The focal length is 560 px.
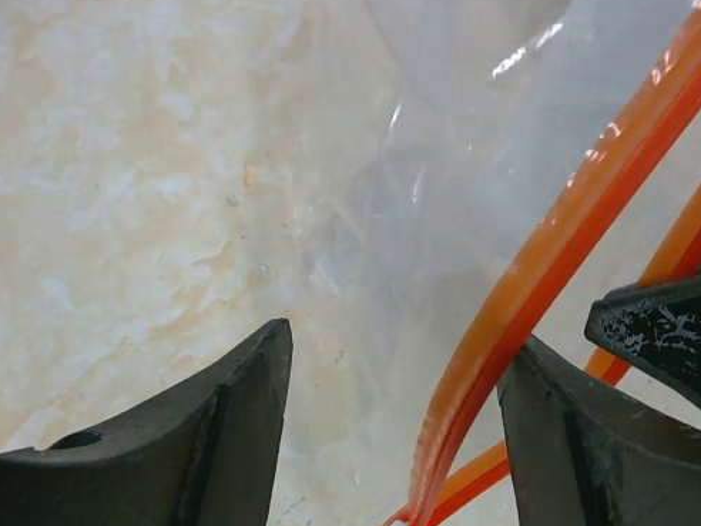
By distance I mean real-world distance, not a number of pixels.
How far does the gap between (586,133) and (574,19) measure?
0.090m

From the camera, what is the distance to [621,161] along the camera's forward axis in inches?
4.00

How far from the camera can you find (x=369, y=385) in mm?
313

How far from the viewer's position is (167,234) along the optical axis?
0.338 metres

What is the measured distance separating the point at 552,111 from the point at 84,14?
0.317m

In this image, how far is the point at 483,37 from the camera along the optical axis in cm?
37.6

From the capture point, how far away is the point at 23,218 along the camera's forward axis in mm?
341

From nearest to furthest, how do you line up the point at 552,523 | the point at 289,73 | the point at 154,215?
1. the point at 552,523
2. the point at 154,215
3. the point at 289,73

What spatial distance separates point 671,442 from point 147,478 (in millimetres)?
68

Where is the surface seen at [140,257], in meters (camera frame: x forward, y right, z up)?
(0.334, -0.123, 0.003)

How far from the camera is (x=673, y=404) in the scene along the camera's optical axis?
0.306 metres

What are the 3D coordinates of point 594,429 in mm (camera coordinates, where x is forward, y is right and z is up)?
(79, 36, -25)

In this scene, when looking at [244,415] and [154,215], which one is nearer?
[244,415]

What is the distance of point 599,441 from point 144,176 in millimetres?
326

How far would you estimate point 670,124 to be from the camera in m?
0.098

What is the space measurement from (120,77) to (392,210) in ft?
0.643

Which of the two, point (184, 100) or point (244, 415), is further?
point (184, 100)

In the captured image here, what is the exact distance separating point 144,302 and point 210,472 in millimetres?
260

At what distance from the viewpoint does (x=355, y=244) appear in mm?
336

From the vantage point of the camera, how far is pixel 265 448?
12.1 cm

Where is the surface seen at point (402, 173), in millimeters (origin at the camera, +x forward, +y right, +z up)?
(348, 33, 56)

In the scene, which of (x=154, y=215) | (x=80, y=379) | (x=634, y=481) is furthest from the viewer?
(x=154, y=215)

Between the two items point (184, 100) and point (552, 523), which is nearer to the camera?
point (552, 523)
